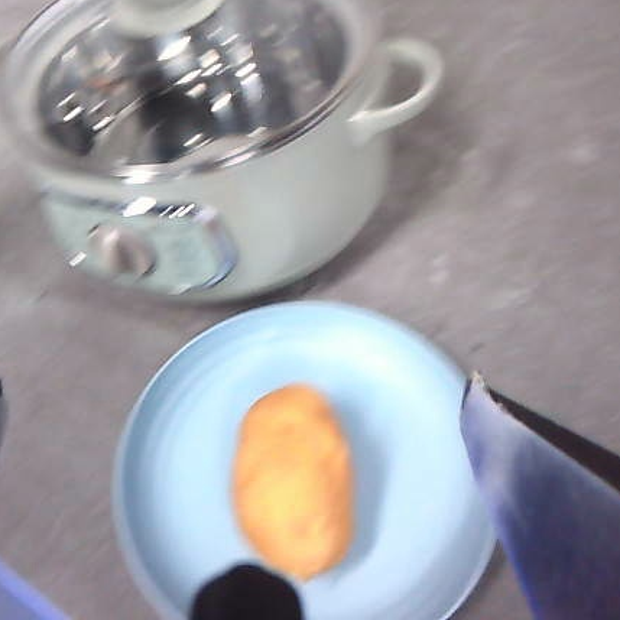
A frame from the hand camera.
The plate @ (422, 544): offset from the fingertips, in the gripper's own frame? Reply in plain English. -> In the end effector's frame, the offset from the fingertips to the plate @ (422, 544) is 0.094 meters right, 0.175 meters down and 0.142 meters forward.
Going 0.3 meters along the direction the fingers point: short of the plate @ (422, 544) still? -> No
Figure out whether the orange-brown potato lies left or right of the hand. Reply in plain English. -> Horizontally, the orange-brown potato is offset from the gripper to the right.
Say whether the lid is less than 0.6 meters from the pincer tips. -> Yes
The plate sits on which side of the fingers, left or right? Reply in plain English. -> To bring the tool in line with the plate, nudge it right.
